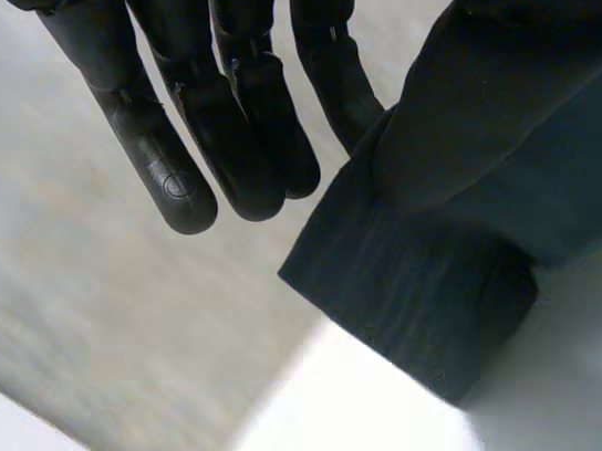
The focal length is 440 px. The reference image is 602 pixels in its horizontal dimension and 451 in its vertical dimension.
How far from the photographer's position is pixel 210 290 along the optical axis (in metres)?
0.66

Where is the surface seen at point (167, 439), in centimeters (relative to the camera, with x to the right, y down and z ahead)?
(-20.2, 32.5, 65.6)

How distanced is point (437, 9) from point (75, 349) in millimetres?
776

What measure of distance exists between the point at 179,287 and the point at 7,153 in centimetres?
31.0

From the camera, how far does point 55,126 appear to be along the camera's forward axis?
0.62 meters

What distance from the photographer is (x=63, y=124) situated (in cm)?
62.5

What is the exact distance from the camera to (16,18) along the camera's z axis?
2.009 ft

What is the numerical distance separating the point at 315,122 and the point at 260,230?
190 millimetres

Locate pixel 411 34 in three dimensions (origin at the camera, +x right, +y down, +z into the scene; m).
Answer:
(0.179, -0.311, 0.701)

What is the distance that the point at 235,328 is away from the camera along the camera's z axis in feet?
2.19

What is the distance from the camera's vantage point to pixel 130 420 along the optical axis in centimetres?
64.7

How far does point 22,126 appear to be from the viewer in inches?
24.28

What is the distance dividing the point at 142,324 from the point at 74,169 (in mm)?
247

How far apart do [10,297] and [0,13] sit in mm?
403

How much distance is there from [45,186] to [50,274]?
0.420ft

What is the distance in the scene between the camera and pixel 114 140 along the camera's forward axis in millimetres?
634

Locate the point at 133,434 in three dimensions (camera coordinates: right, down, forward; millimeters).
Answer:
(-251, 315, 649)

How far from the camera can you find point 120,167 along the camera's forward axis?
2.093 feet
